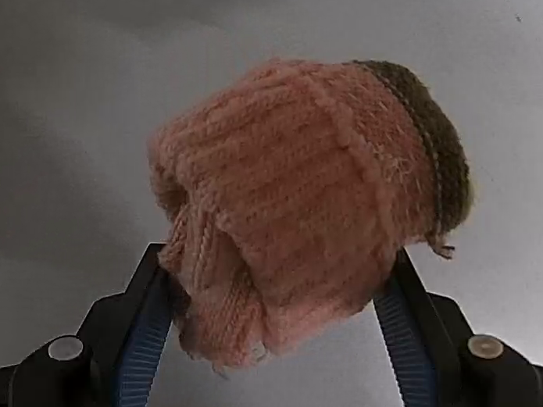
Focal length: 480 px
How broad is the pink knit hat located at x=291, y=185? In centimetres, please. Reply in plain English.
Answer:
From the image, the width of the pink knit hat located at x=291, y=185 is estimated at 6.8 cm.
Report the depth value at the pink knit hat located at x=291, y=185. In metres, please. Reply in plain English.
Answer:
From the viewpoint of this photo, the pink knit hat located at x=291, y=185 is 0.086 m away.
